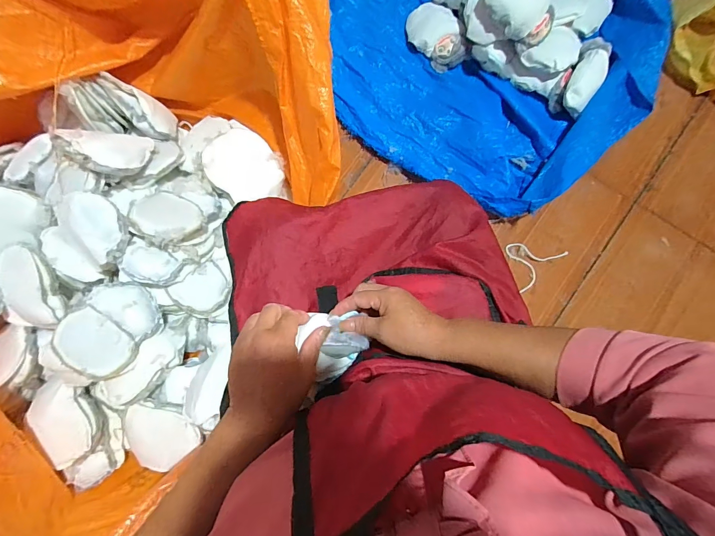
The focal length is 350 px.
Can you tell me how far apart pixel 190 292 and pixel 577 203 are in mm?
905

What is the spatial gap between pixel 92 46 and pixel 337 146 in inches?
23.98

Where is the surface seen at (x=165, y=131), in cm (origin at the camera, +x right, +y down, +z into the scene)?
(-43.7, -31.1, 79.5)

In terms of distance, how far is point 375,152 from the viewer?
87.6 centimetres

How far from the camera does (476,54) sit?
2.726 ft

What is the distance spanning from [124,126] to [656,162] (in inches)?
49.82

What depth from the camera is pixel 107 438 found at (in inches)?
28.91

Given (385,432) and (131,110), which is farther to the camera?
(131,110)

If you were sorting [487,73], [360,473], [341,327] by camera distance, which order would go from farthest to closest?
[487,73]
[341,327]
[360,473]

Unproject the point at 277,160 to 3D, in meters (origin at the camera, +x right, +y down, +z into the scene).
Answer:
(-0.172, -0.232, 0.758)

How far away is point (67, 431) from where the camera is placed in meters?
0.685

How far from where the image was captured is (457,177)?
2.790ft

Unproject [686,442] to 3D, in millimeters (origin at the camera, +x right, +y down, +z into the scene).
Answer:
(200, 106, 213)

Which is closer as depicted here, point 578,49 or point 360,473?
point 360,473

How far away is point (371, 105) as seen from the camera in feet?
2.908

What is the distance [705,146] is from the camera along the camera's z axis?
2.646 ft

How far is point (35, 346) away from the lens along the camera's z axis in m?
0.720

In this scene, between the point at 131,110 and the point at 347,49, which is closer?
the point at 131,110

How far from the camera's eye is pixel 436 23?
85.0 cm

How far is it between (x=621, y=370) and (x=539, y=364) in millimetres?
62

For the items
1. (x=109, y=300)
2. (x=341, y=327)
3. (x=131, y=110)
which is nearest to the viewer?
(x=341, y=327)

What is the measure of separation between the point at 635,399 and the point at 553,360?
65 mm

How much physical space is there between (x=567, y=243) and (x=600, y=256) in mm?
86
